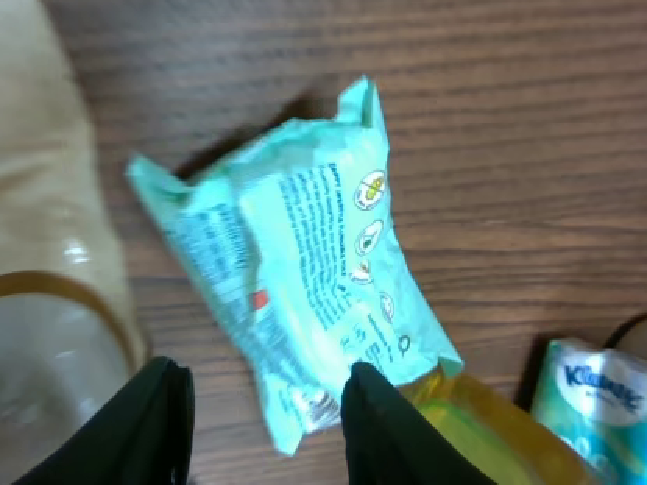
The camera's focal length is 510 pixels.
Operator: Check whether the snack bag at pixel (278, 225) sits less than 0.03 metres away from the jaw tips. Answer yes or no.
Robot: No.
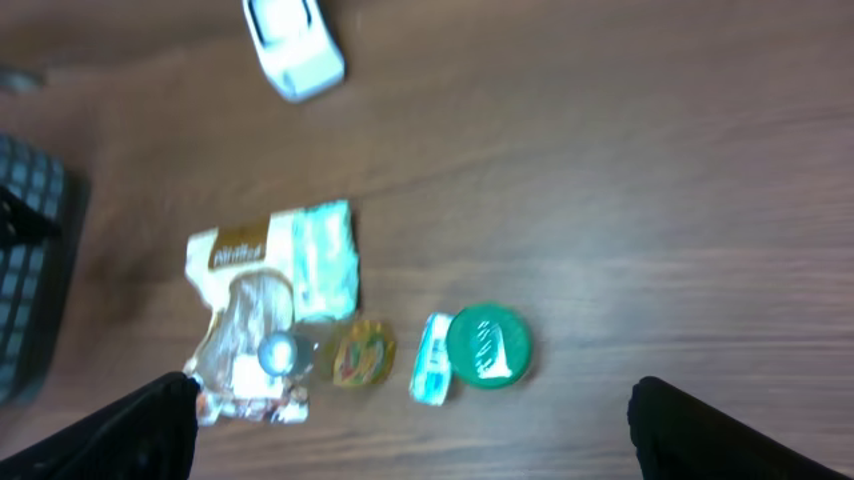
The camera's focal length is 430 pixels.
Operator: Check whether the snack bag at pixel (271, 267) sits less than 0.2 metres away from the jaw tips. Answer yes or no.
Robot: No.
